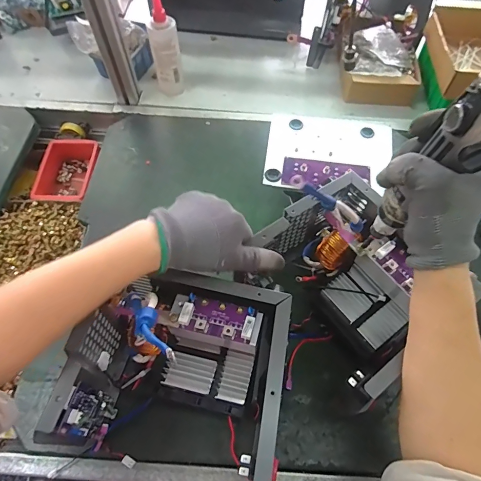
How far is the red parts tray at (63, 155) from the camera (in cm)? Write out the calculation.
Endpoints: (30, 198), (97, 142)
True size ≈ 17.3 cm
Size in the image = √((97 - 30)² + (198 - 142)²) = 87 px
Focal length ≈ 350 px
Depth = focal length × true size / size in the image = 350 × 17.3 / 87 = 69.6 cm
